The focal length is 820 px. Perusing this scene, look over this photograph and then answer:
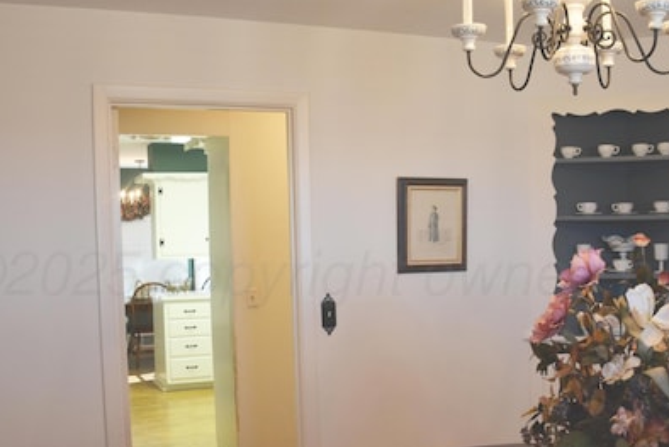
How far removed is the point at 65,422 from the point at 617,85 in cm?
298

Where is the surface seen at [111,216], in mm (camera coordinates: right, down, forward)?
(-910, -24, 3441)

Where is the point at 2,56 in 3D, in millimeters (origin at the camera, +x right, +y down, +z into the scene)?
(-1281, -640, 3332)

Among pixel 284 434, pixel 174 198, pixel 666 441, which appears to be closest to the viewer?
pixel 666 441

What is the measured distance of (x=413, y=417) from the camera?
12.6 ft

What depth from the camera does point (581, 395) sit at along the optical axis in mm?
1773

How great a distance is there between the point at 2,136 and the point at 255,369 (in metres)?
2.07

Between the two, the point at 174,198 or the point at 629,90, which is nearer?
the point at 629,90

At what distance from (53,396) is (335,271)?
1.29m

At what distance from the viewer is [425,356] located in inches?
152

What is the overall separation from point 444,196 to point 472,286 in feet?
1.52

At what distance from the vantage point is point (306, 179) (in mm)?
3687

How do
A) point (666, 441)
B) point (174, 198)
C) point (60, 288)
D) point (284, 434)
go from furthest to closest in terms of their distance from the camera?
point (174, 198) → point (284, 434) → point (60, 288) → point (666, 441)

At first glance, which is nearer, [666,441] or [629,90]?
[666,441]

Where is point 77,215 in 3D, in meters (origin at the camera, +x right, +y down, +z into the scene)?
(-1.03, -0.03, 3.39)

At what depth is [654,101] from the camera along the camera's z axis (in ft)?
13.2

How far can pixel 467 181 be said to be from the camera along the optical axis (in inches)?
155

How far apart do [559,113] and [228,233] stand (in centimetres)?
200

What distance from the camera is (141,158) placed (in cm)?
979

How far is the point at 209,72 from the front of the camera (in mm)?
3576

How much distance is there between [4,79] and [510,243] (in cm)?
235

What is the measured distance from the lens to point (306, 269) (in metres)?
3.67
